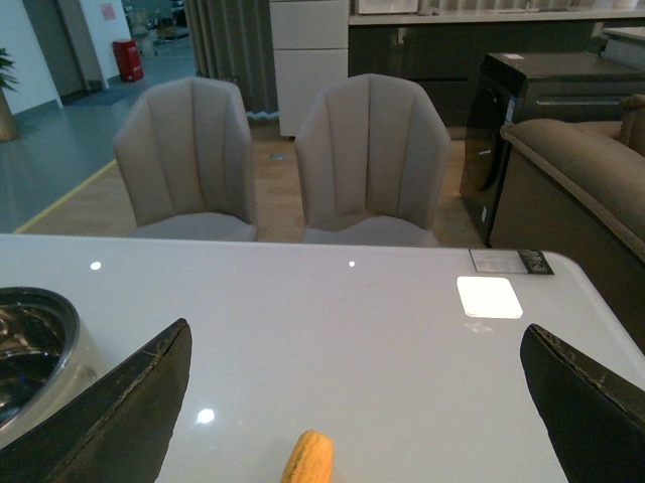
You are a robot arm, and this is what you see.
**To get the tool pointing straight at the corn, which way do I go and by how much? Give it in inches. A rough figure will do. Return JSON. Use signs: + is right and up.**
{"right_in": -1, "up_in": -12}

**remaining end effector advance to the corn? Give it in inches. A rough figure will do. Return JSON.**
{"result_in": 6}

